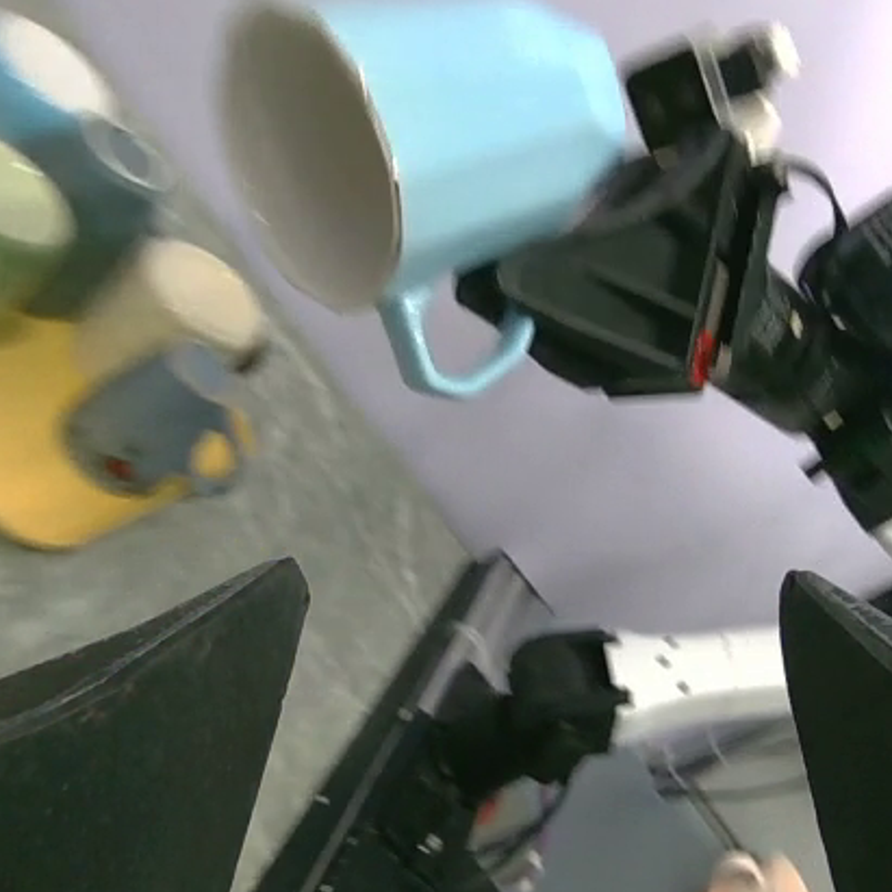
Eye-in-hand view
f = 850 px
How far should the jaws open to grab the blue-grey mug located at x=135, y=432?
A gripper closing on the blue-grey mug located at x=135, y=432 needs an opening of about 9.3 cm.
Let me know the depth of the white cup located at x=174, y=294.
Relative to the camera, the white cup located at x=174, y=294 sits at a depth of 50.6 cm.
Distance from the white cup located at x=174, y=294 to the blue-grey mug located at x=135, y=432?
Taking depth into account, the blue-grey mug located at x=135, y=432 and the white cup located at x=174, y=294 are 9.0 cm apart.
